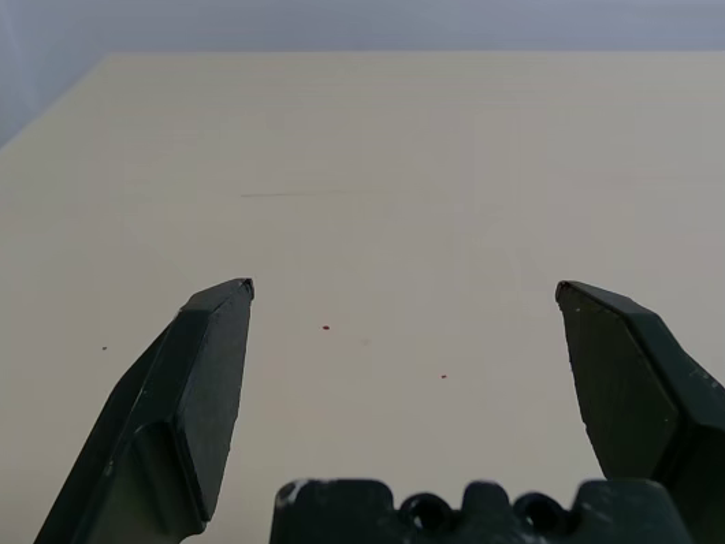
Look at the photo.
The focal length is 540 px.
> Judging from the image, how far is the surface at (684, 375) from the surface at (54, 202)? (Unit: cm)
Approximately 45.1 centimeters
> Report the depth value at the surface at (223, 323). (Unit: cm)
Approximately 10.4 centimeters
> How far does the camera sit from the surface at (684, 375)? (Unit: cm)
Approximately 8.6 centimeters
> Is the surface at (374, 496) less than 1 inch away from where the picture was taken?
No
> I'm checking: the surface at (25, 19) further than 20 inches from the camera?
Yes
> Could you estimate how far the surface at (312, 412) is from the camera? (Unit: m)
Approximately 0.247 meters
